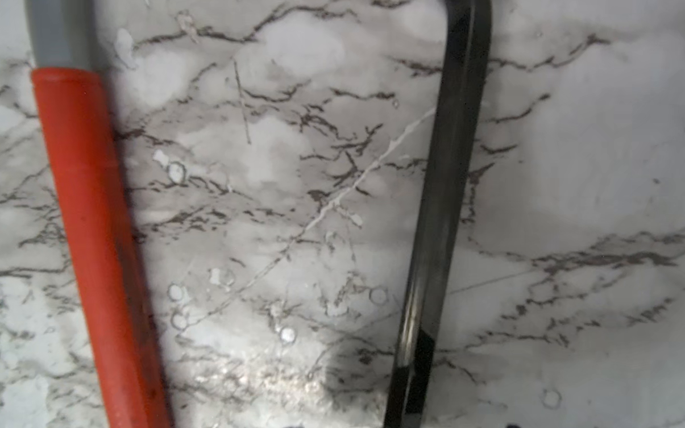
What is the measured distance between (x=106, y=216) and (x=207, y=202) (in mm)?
24

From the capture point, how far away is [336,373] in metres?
0.109

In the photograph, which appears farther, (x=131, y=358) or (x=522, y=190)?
(x=131, y=358)

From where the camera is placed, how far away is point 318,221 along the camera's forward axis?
0.105 m

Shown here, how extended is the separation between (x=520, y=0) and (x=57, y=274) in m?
0.146

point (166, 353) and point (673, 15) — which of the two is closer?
point (673, 15)

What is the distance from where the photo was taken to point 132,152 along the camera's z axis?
0.383ft

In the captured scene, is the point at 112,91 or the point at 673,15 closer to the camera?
the point at 673,15

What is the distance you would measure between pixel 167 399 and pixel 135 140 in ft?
0.236

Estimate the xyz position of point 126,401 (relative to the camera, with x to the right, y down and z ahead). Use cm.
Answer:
(-5.8, 4.9, 11.3)

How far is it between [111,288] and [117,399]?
0.096 ft

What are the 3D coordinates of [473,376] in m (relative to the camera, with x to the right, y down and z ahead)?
(0.036, 0.042, 0.099)

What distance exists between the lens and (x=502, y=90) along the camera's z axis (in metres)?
0.090

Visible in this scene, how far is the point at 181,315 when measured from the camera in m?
0.119

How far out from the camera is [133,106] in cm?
11.5

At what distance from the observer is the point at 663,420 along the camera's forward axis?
8.7cm

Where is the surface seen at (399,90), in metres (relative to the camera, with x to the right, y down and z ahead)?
(0.015, -0.028, 0.096)

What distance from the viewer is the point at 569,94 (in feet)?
0.282

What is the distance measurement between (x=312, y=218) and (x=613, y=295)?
8.1 cm

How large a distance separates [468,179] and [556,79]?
0.030 meters

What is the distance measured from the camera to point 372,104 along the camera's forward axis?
0.322ft
